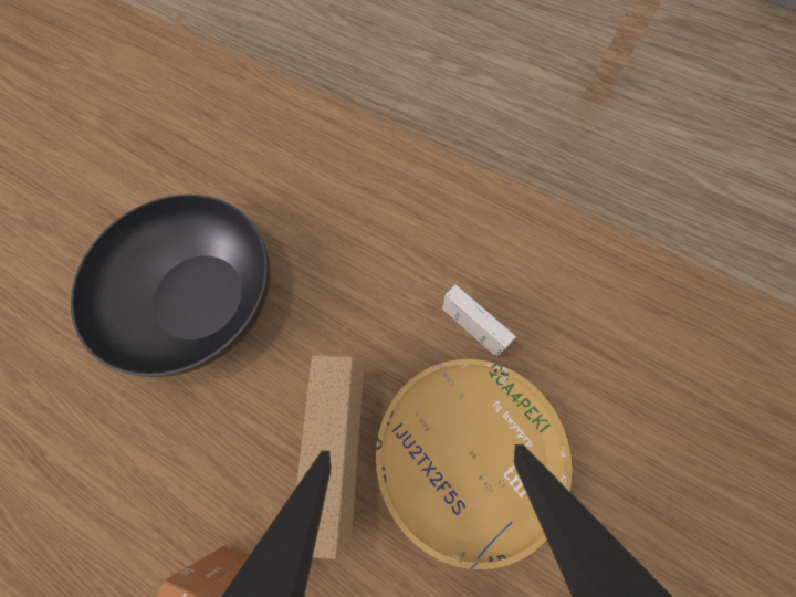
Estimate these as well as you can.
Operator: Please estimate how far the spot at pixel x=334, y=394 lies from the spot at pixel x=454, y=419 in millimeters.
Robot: 119
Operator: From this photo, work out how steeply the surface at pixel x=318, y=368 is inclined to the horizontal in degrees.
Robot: 0
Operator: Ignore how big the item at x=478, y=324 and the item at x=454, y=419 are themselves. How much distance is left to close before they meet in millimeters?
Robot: 10
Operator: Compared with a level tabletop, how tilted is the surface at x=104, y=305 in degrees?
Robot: 52
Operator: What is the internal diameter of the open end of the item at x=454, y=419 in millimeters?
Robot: 152
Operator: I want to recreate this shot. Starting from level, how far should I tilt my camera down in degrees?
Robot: 70
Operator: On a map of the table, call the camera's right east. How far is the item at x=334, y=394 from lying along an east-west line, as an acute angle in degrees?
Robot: 88
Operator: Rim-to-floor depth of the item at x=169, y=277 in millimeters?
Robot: 49
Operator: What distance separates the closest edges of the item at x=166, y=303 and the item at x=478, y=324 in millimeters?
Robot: 159
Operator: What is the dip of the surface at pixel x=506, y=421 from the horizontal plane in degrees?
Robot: 0
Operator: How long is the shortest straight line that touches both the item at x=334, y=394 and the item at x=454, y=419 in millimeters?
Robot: 17
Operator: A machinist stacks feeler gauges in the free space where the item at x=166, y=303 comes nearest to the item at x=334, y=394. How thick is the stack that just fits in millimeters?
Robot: 70
